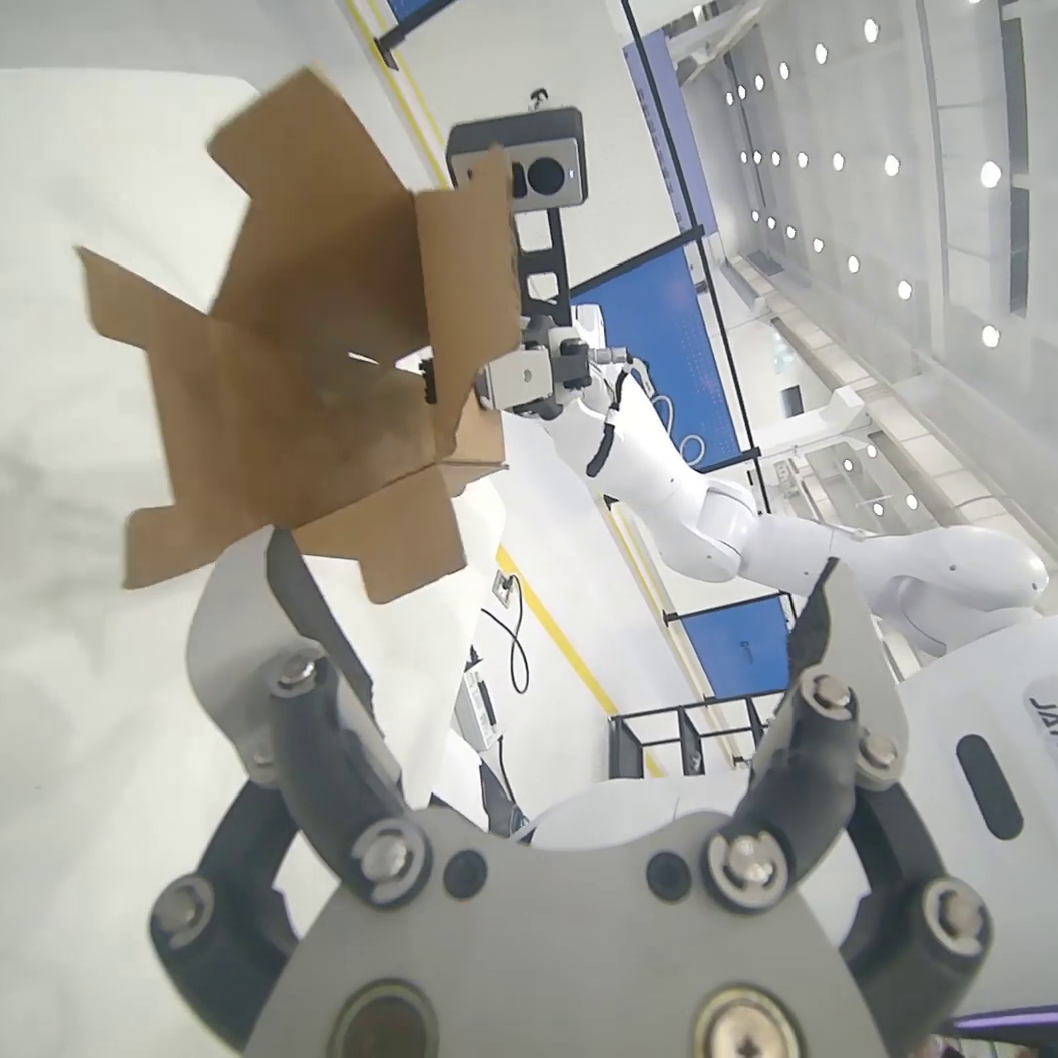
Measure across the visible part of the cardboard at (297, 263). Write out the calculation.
True size ≈ 12.4 cm
Endpoints: (284, 84), (320, 554)
Size in pixels = √((320 − 284)² + (554 − 84)²) = 471 px
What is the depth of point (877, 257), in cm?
509.2
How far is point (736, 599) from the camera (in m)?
4.121
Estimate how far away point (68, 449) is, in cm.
24.9
